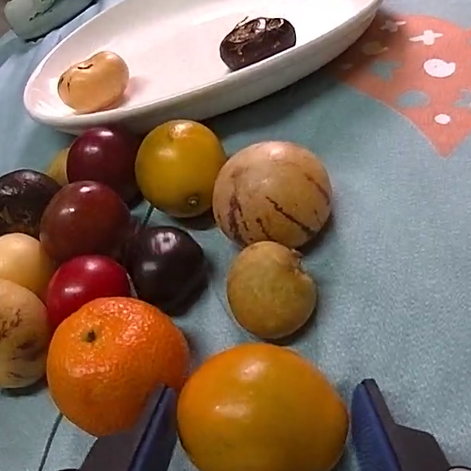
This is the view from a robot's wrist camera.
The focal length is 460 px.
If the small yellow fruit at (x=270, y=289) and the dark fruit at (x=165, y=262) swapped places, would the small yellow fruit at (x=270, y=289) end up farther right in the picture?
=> No.
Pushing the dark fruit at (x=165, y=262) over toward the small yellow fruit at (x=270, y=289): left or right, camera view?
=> Right.
